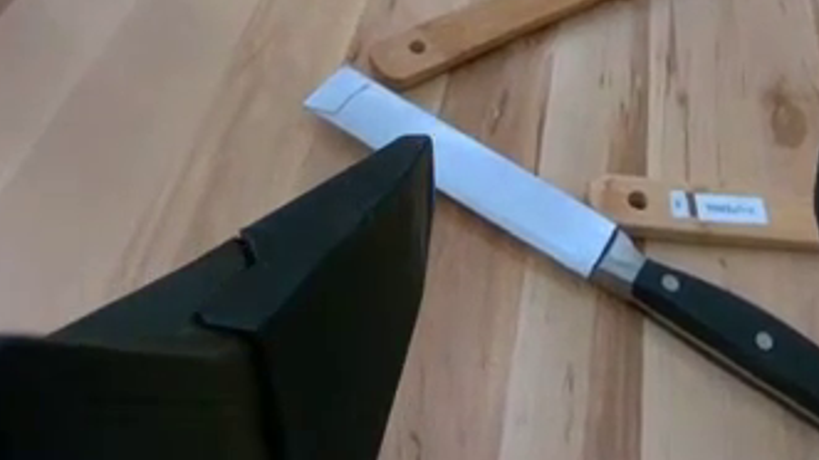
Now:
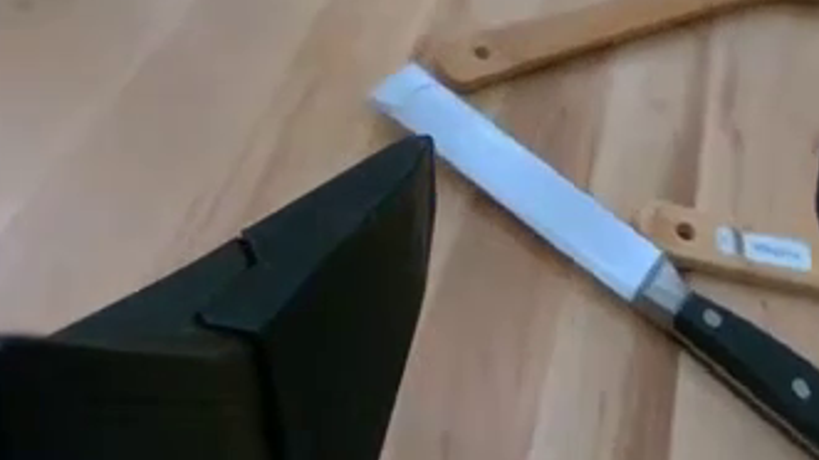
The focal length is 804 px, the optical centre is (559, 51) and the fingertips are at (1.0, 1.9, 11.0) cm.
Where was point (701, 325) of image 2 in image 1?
[660, 290]
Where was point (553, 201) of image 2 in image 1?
[507, 190]
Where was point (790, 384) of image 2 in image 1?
[753, 338]
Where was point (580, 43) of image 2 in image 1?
[516, 26]
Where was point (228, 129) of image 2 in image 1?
[164, 153]
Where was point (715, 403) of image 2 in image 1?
[682, 364]
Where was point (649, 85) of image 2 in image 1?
[590, 59]
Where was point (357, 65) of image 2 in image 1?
[291, 75]
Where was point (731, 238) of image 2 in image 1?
[684, 201]
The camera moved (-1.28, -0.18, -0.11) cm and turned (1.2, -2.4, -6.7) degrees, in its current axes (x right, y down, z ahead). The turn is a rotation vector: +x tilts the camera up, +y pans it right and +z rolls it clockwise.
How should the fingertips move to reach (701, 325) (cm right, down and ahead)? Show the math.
In image 1: (660, 290)
Lens distortion: small
With the camera's turn undone = (660, 290) rotated by (-1.2, 2.4, 6.7) degrees = (665, 322)
Parallax in x = 665 - 701 = -36 px
Pixels from centre = 665 - 559 = 106 px
Depth = (focal length * move right - pixels from centre * move ahead) / parallax = (804 * (-1.28) - 106 * (-0.11)) / (-36) = (-1029.12 - (-11.66)) / (-36) = -1017.46 / (-36) = 28.3 cm
Right of the camera = (x - centre x) * depth / focal length = (701 - 559) * 28.3 / 804 = 5.0 cm
Down from the camera = (y - centre y) * depth / focal length = (325 - 51) * 28.3 / 804 = 9.6 cm
From the fingertips = (right, down, depth) - fingertips = (5.0, 9.6, 28.3) - (1.0, 1.9, 11.0) = (4.0, 7.7, 17.3) cm
Between the fingers? no
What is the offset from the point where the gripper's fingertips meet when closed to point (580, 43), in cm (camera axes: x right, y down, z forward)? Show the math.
In image 1: (516, 26)
Lens distortion: small
With the camera's turn undone = (516, 26) rotated by (-1.2, 2.4, 6.7) degrees = (552, 40)
Parallax in x = 552 - 580 = -28 px
Pixels from centre = 552 - 559 = -7 px
Depth = (focal length * move right - pixels from centre * move ahead) / parallax = (804 * (-1.28) - (-7) * (-0.11)) / (-28) = (-1029.12 - 0.77) / (-28) = -1029.89 / (-28) = 36.8 cm
Right of the camera = (x - centre x) * depth / focal length = (580 - 559) * 36.8 / 804 = 1.0 cm
Down from the camera = (y - centre y) * depth / focal length = (43 - 51) * 36.8 / 804 = -0.4 cm
From the fingertips = (right, down, depth) - fingertips = (1.0, -0.4, 36.8) - (1.0, 1.9, 11.0) = (0.0, -2.3, 25.8) cm
Between the fingers? no
